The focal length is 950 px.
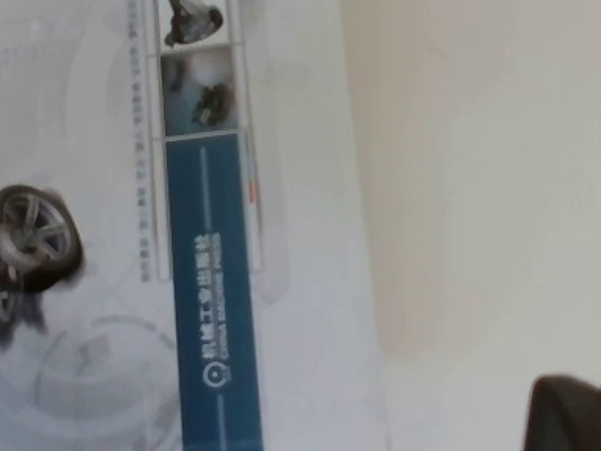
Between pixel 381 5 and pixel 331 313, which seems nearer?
pixel 331 313

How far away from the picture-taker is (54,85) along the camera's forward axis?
0.238 meters

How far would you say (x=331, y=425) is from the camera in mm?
211

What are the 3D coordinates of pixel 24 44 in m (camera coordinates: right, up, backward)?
(-0.071, 0.047, -0.242)

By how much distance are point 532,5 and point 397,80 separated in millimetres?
45

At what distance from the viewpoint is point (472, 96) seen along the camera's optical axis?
28.9cm

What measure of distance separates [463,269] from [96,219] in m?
0.110

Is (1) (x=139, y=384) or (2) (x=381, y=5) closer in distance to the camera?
(1) (x=139, y=384)

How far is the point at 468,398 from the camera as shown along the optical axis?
0.273m

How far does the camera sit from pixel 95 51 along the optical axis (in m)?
0.239

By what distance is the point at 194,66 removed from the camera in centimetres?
23.5

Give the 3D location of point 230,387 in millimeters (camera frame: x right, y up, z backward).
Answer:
(-16, -36, -214)

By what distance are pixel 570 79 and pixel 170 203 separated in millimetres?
130

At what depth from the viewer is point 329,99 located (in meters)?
0.229

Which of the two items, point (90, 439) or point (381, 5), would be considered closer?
point (90, 439)

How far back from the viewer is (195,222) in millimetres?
224

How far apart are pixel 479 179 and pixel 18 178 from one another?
0.132 metres

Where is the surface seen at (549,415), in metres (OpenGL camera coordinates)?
(0.028, -0.021, -0.111)

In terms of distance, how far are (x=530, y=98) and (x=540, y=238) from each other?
42 millimetres

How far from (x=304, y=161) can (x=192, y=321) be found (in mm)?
46

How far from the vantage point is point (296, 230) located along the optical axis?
0.726 ft
